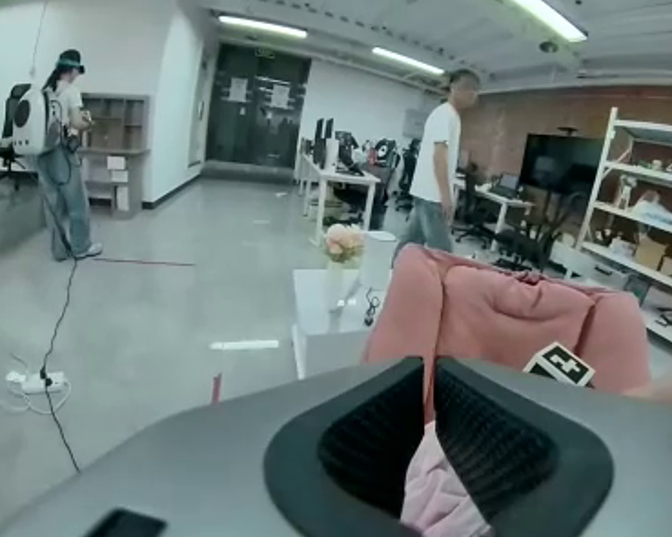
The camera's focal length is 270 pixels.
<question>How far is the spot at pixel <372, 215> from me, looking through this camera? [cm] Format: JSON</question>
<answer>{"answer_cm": 377}</answer>
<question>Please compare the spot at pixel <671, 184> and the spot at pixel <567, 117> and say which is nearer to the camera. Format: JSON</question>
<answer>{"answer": "spot at pixel <671, 184>"}</answer>
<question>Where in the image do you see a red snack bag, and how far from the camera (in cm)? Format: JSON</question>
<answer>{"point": null, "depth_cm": null}</answer>
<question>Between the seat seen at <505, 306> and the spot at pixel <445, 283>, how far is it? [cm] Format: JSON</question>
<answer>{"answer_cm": 15}</answer>
